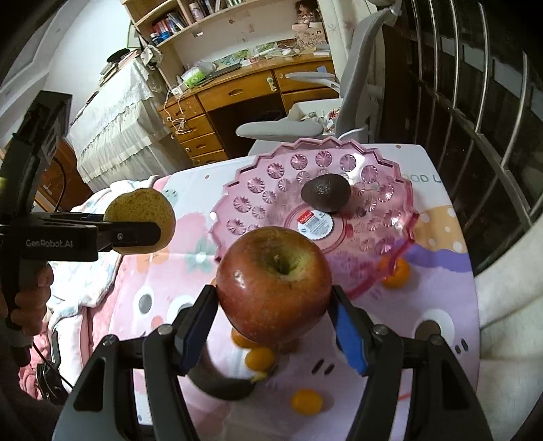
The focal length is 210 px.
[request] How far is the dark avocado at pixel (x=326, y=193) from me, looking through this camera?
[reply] 27.4 cm.
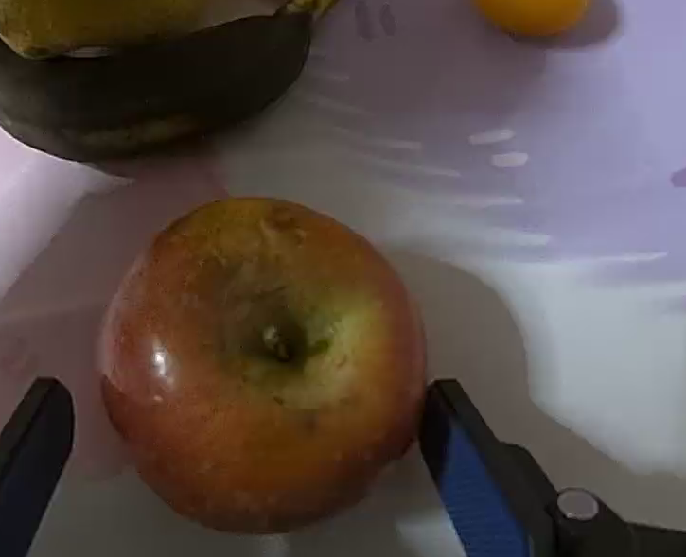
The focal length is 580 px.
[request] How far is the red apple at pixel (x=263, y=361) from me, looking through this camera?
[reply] 9.2 cm.
